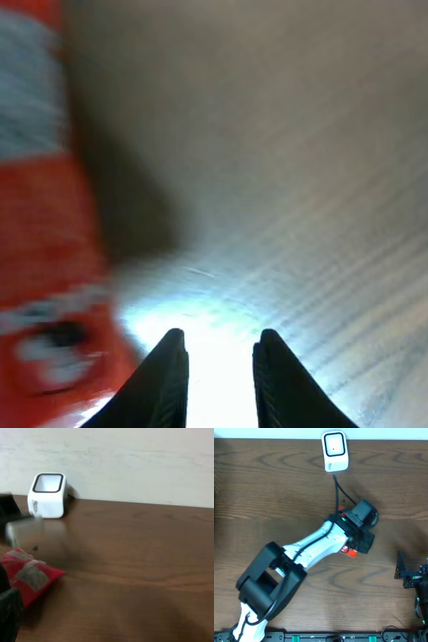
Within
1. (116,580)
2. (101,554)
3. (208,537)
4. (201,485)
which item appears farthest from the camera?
(201,485)

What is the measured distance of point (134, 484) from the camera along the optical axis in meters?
0.579

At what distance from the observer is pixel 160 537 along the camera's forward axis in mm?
441

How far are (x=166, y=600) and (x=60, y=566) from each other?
0.629 feet

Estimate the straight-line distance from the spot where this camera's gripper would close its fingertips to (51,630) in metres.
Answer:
0.195

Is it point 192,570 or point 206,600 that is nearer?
point 206,600

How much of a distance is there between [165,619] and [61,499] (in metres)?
0.355

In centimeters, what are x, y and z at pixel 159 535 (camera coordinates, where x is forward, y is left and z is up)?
(44.5, -12.2, -0.2)

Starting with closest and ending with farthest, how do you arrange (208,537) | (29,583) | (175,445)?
(29,583), (208,537), (175,445)

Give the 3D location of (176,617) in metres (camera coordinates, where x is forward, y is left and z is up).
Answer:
(0.267, -0.098, -0.116)

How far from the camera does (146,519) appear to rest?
51.3 centimetres

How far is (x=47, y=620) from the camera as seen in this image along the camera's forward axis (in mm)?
264

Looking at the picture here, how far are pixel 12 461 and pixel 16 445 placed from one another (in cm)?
4.9

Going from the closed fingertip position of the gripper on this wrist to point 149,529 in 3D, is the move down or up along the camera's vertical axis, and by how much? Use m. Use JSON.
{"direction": "up", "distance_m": 0.048}

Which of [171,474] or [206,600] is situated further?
[171,474]

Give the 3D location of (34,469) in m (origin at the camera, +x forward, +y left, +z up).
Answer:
(0.589, 0.218, 0.198)

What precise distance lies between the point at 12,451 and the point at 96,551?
0.413 meters

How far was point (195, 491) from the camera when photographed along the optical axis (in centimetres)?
57.0

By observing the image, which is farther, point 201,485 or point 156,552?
point 201,485

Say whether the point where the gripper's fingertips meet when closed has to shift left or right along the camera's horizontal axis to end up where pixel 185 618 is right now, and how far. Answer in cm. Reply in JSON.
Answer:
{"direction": "right", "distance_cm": 10.7}

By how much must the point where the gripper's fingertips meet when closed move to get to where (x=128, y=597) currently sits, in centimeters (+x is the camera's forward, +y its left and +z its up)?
(20.0, -2.8, -6.2)

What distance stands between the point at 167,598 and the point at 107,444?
42.9cm

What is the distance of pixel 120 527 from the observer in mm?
476

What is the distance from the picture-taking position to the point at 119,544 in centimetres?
41.4

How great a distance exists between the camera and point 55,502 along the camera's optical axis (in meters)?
0.479

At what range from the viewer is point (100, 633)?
248 millimetres

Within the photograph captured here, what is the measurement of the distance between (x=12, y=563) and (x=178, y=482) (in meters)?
0.485
